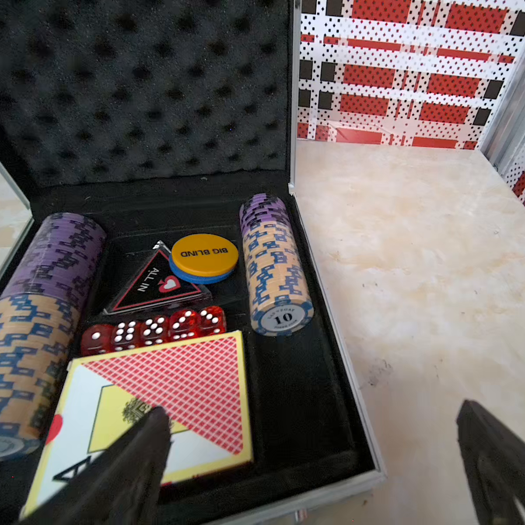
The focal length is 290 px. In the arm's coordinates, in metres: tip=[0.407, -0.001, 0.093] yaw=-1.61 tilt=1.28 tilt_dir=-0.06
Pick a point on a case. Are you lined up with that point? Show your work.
Case: at (125, 106)
Spot straight below the gripper: (296, 474)
Gap right in the image ≈ -0.128 m
Gap up in the image ≈ 0.180 m
Image right, in the arm's axes = (cos(yaw), sin(yaw)) = (cos(-1.61), sin(-1.61)) = (-0.039, -0.999)
Image up, in the arm's axes = (-sin(yaw), cos(yaw)) = (0.999, -0.039)
Move = gap right · image right + gap up · image up = -0.128 · (-0.039, -0.999) + 0.180 · (0.999, -0.039) = (0.185, 0.121) m
Goal = tip + move = (0.407, -0.001) + (0.185, 0.121) = (0.592, 0.120) m
Length of the move = √(0.185² + 0.121²) = 0.221 m
Lined up (within 0.02 m)? 0.221 ≥ 0.02, so no
